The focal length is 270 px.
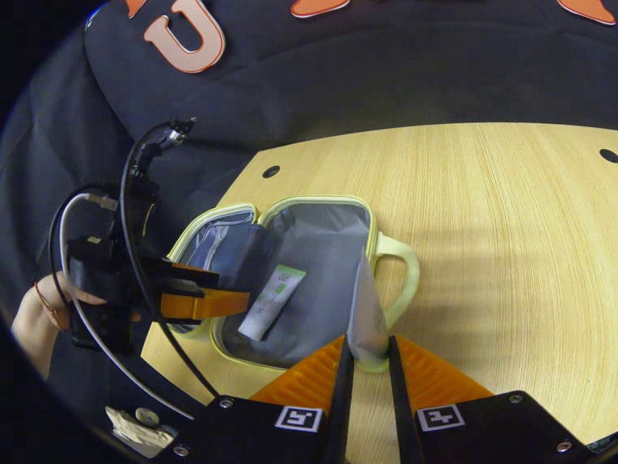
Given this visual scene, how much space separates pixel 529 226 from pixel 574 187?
159 mm

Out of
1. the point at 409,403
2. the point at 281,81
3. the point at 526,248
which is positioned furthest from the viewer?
the point at 281,81

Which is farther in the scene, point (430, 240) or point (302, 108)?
point (302, 108)

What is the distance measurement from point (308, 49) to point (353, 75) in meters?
0.124

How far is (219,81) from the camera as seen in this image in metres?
0.577

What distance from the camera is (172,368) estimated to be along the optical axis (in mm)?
411

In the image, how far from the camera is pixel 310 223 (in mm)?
474

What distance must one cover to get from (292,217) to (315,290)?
0.157 m

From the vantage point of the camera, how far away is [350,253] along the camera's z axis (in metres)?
0.411

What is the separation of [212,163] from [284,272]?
2.248ft

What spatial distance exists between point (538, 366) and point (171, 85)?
1.041 m

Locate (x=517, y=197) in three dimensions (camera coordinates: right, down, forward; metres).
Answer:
(0.343, -0.075, 0.346)

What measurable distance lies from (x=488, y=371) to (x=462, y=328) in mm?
74

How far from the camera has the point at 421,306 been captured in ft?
1.029

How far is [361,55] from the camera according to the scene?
43.8 cm

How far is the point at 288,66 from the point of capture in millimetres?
507

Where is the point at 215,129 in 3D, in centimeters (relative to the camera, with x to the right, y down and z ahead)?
(-31.2, -37.1, 76.7)

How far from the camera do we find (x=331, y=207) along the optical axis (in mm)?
432

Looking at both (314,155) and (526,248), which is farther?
(314,155)

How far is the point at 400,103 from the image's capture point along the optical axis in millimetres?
539

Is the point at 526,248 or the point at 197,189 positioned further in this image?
the point at 197,189

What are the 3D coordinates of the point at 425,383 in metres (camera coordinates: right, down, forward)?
(0.046, 0.071, 0.086)

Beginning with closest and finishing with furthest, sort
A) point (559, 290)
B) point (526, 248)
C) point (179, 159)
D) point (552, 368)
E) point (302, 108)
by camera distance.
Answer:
point (552, 368) < point (559, 290) < point (526, 248) < point (302, 108) < point (179, 159)
